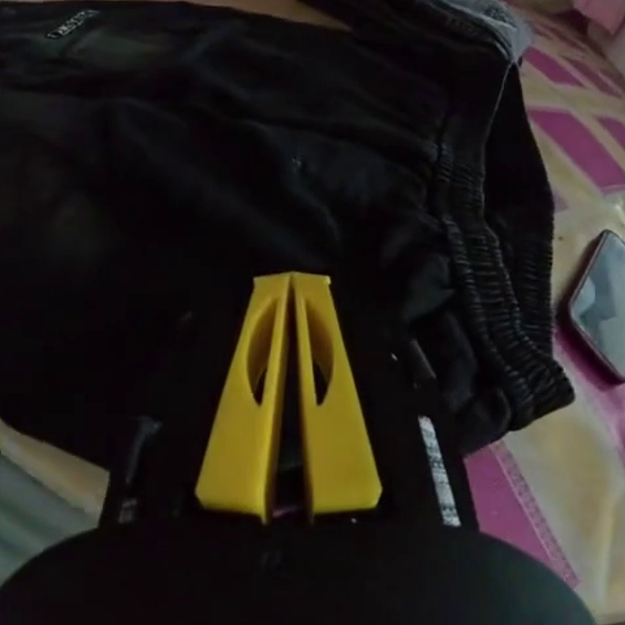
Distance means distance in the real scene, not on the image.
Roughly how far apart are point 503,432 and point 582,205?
1.321ft

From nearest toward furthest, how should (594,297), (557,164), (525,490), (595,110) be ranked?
(525,490) < (594,297) < (557,164) < (595,110)

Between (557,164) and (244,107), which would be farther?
(557,164)

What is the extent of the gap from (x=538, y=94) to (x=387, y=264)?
0.66 meters

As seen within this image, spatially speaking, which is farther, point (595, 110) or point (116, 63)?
point (595, 110)

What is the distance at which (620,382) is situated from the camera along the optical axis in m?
0.33

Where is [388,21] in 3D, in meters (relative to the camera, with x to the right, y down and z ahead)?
(0.135, -0.488, 0.505)

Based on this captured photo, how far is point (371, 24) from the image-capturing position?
528 mm

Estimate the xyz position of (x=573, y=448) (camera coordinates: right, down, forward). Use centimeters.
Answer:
(24.5, 13.2, 29.0)

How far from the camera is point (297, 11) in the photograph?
56.7cm

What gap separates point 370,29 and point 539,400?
633 mm

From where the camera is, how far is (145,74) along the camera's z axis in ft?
1.15

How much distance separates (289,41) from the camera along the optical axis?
449mm

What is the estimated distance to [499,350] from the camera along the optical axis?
29.1 cm

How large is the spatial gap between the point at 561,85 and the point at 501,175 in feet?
2.14

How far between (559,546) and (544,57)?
1161 mm

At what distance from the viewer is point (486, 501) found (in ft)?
0.85

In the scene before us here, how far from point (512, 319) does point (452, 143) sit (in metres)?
0.23

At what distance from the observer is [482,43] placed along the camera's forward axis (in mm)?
435

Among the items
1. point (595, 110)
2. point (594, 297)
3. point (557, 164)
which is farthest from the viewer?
point (595, 110)

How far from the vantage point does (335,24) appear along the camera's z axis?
55.9 cm

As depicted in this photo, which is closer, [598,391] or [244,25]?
[598,391]

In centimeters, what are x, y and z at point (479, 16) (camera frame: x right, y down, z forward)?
(28.4, -47.9, 45.6)
